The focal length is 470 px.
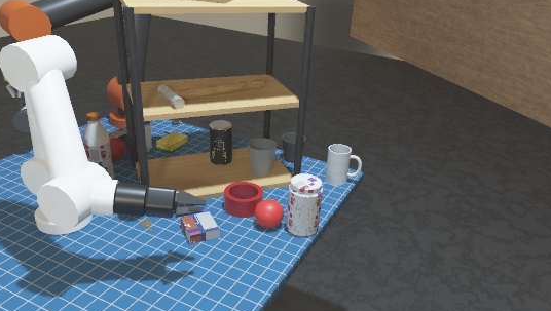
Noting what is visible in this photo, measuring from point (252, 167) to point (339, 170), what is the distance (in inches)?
9.91

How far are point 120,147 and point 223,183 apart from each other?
0.337 meters

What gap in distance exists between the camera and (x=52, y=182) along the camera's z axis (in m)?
0.850

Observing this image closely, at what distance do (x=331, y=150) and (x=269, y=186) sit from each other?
0.213 m

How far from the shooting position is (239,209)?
116.9 centimetres

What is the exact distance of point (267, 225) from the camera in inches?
44.04

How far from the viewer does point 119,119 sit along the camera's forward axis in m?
1.611

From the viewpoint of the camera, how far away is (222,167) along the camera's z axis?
4.535 feet

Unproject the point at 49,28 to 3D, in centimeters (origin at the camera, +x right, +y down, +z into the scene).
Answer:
(-64.0, -36.0, 136.4)

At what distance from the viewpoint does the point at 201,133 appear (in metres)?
1.623

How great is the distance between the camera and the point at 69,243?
1.055 m

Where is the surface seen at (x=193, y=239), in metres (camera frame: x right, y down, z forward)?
(-0.188, 0.195, 1.071)

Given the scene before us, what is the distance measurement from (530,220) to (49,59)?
2531mm

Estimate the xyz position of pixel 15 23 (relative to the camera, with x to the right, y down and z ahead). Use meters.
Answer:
(-0.703, -0.358, 1.306)

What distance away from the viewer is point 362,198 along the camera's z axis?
8.739ft

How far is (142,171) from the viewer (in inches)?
44.73

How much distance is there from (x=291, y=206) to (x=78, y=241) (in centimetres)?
49.0
